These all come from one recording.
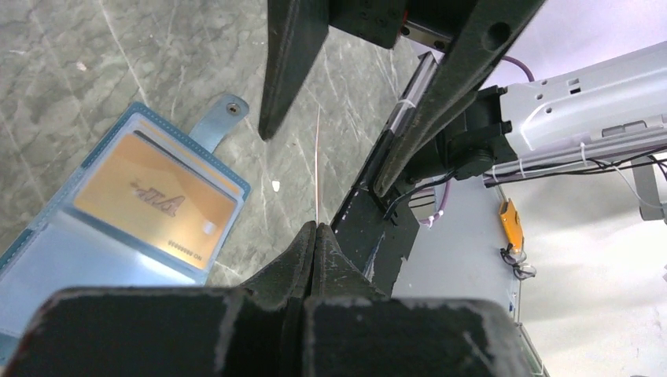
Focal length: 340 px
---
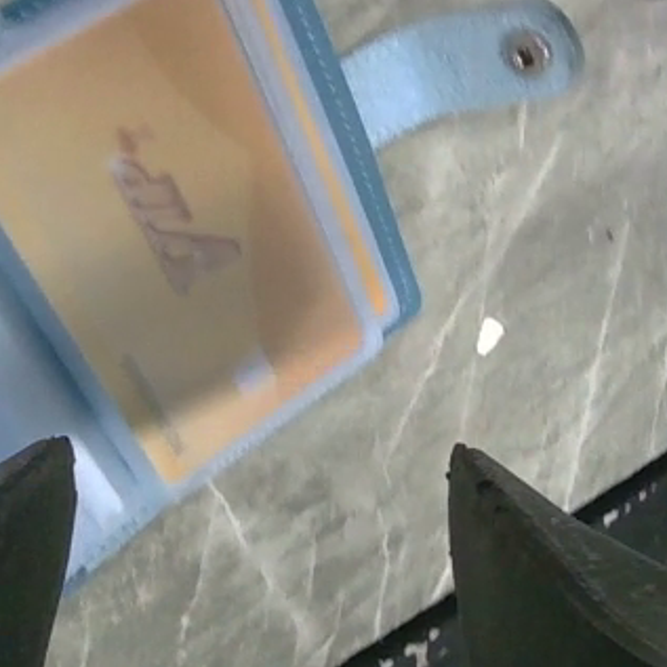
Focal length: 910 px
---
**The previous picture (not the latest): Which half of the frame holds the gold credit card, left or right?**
Left.

